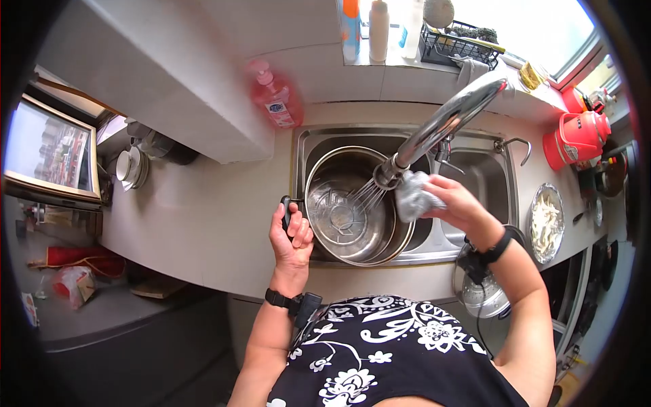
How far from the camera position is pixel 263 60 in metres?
0.36

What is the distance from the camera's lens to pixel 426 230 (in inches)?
21.89

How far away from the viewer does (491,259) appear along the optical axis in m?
0.26

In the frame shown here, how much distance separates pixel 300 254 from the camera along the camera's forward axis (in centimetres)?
36.5

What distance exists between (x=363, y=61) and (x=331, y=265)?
23.75 inches

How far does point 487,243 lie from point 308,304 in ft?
1.06

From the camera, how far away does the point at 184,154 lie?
54.1cm

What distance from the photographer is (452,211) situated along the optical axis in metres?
0.31

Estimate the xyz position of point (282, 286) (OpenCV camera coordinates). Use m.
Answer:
(-0.074, 0.164, 0.344)

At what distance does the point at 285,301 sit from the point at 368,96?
0.56 metres

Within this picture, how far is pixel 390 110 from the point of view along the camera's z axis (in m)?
0.59

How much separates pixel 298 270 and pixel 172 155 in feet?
1.77

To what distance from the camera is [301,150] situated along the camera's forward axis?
59.3cm

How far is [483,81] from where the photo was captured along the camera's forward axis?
0.15 meters

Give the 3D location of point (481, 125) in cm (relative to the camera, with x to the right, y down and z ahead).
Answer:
(53.5, -23.7, 52.8)

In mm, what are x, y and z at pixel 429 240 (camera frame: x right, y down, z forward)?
(295, 127, 517)
